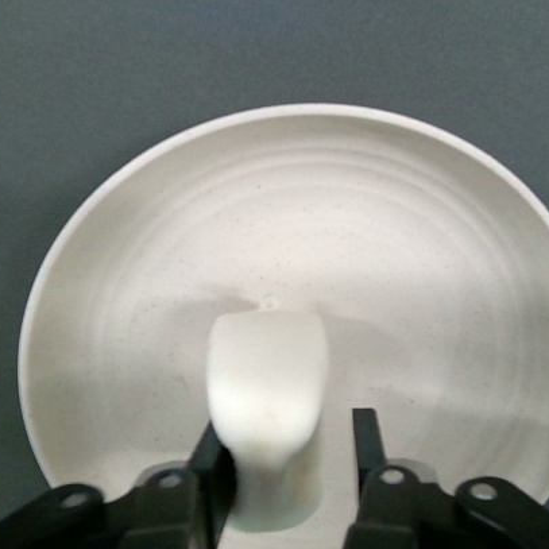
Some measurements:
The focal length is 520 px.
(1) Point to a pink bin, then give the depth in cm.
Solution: This photo doesn't show any pink bin.
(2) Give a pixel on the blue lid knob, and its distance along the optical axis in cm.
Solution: I can't see the blue lid knob here.
